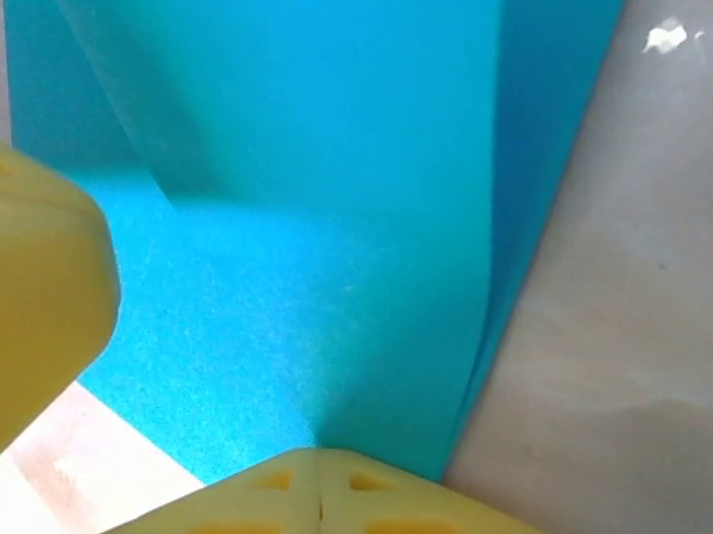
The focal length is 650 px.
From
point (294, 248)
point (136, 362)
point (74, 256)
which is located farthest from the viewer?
point (136, 362)

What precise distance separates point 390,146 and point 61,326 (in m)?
0.04

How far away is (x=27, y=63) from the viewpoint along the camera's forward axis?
0.344ft

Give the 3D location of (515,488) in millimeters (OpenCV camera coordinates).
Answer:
(18, 26, 77)

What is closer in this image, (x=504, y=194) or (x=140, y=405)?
(x=504, y=194)

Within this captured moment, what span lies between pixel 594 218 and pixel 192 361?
0.07 metres

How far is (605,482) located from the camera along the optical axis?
7.0 centimetres

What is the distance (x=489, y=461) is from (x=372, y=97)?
0.04 m

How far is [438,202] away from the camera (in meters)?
0.07

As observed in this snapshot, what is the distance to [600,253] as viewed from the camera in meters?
0.06

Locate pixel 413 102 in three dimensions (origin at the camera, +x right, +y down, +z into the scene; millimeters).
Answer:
(6, -18, 68)

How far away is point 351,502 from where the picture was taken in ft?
0.24

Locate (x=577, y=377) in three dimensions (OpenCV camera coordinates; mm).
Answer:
(23, 11, 69)

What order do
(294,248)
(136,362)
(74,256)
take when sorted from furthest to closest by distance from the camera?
(136,362) > (294,248) > (74,256)

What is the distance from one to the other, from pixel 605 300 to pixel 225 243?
5.1 cm

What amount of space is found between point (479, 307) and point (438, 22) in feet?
0.10

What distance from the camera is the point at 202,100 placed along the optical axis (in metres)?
0.09

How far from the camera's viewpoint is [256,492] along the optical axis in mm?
77

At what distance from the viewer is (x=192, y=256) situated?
0.314 feet

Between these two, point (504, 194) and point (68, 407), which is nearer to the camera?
point (504, 194)

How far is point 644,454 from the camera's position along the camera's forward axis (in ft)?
0.22

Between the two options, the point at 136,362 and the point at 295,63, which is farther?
the point at 136,362
